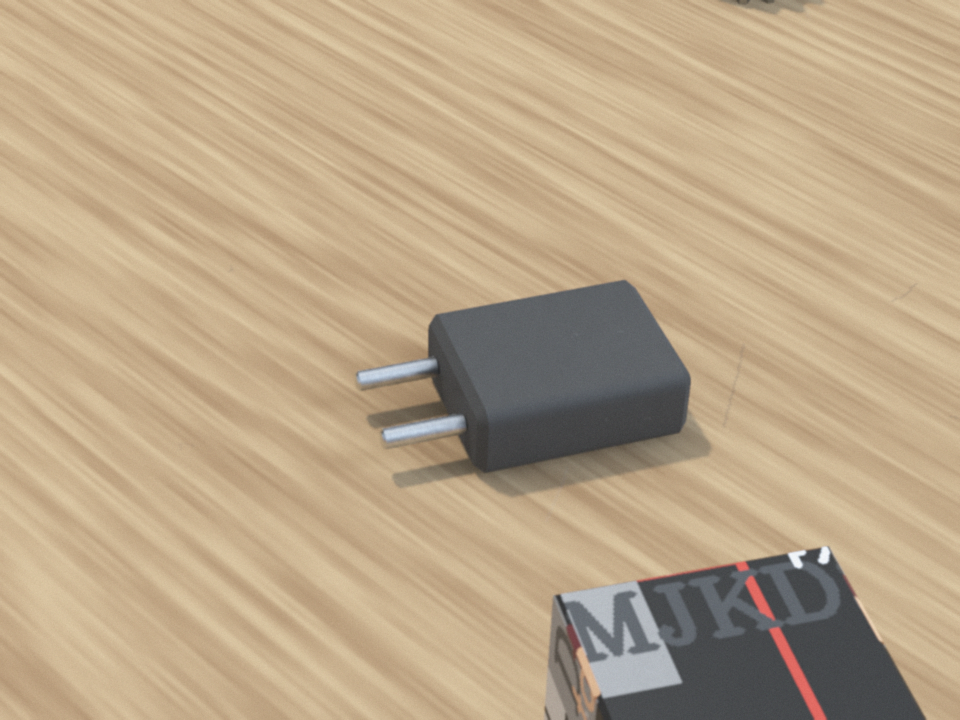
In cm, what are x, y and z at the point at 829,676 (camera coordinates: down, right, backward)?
(4.1, 4.5, -26.1)

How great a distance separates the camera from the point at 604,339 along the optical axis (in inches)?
16.60

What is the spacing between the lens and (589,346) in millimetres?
420

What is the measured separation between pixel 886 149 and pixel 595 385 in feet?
0.467

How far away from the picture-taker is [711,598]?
10.69 inches

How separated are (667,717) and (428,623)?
131 millimetres

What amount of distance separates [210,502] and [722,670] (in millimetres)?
168

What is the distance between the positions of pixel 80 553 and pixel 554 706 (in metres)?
0.144

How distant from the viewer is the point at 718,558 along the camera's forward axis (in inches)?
15.65

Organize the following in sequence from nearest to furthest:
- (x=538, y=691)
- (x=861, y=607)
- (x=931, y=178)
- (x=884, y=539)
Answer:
1. (x=861, y=607)
2. (x=538, y=691)
3. (x=884, y=539)
4. (x=931, y=178)

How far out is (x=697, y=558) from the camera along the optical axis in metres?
0.397

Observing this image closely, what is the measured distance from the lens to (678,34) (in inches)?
21.78

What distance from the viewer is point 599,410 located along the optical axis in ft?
1.348

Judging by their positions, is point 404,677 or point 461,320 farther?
point 461,320

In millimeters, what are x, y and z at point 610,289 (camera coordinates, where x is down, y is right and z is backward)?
(-15, 28, -435)

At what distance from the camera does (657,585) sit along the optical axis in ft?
0.896

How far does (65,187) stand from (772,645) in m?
0.275

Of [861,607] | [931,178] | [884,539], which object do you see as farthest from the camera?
[931,178]

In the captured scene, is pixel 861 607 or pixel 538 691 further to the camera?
pixel 538 691

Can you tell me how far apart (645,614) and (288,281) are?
21.1 cm

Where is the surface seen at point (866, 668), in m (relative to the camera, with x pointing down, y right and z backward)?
(0.040, 0.051, -0.263)

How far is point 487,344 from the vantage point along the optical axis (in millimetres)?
419
